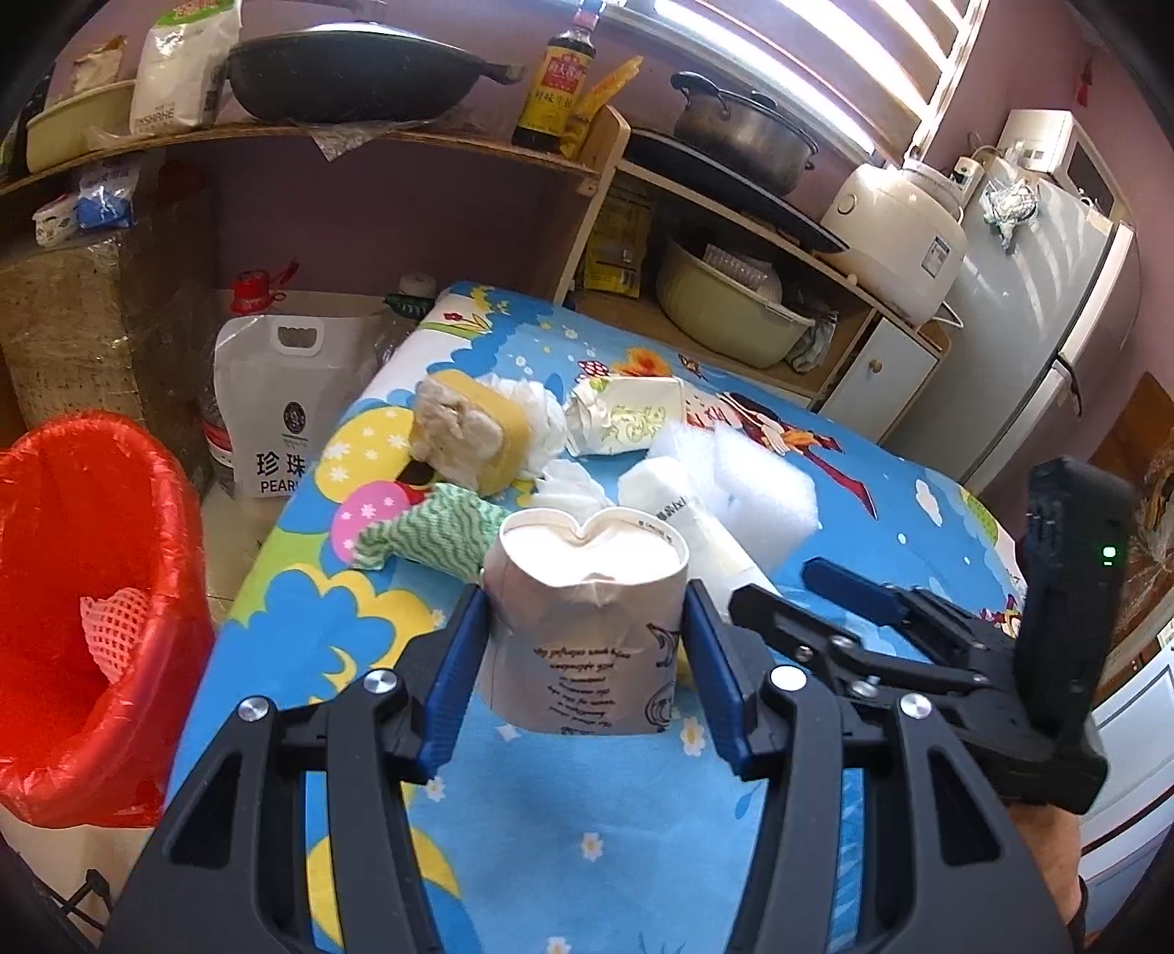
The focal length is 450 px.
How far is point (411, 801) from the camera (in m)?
0.131
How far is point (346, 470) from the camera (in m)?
0.229
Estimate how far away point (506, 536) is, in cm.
11.7
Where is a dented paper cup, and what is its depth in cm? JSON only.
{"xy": [580, 657], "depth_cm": 10.7}
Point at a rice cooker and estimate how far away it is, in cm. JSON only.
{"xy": [907, 243], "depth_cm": 51.9}
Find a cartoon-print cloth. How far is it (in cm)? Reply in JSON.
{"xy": [548, 842], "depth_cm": 13.7}
